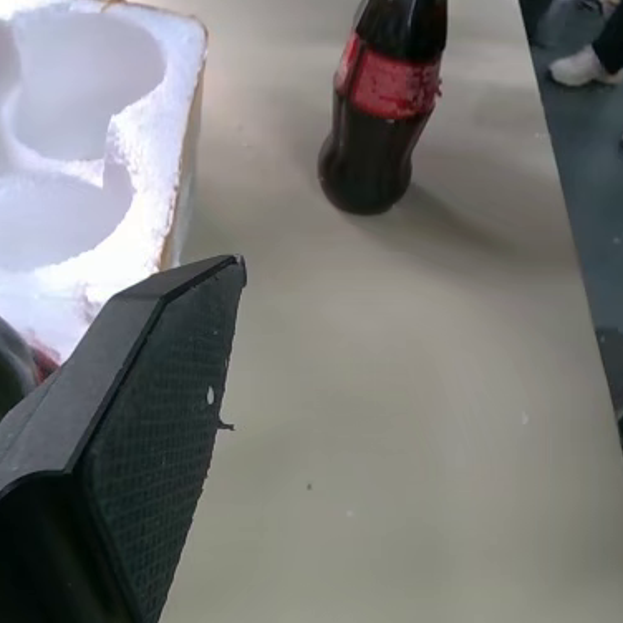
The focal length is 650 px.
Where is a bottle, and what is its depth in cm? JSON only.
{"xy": [385, 83], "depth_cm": 31.3}
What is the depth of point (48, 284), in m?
0.194
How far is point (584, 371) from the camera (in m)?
0.334
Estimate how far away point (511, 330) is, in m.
0.340
